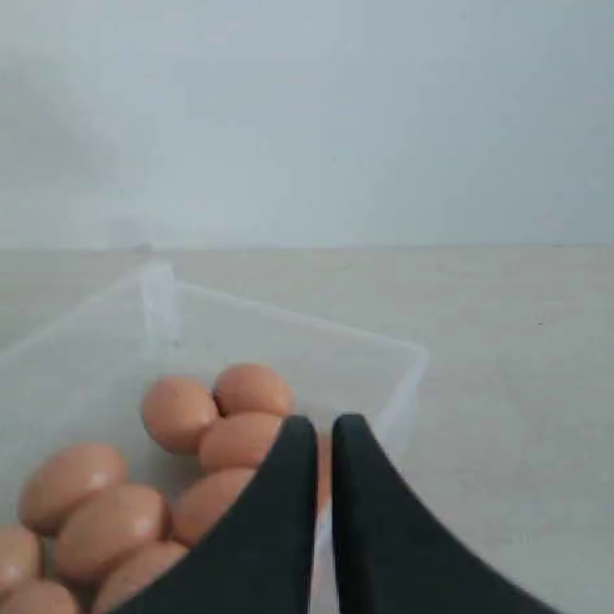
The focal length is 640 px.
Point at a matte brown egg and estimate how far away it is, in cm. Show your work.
Position in the image: (246, 386)
Endpoints: (215, 388), (291, 390)
Apparent span = √((291 − 215)² + (390 − 388)²) = 76 px
Actual span ≈ 4.8 cm
Depth = focal length × actual span ÷ apparent span = 640 × 4.8 ÷ 76 = 40.4 cm
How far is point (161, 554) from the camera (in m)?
0.273
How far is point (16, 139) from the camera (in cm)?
65.6
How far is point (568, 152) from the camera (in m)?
0.651
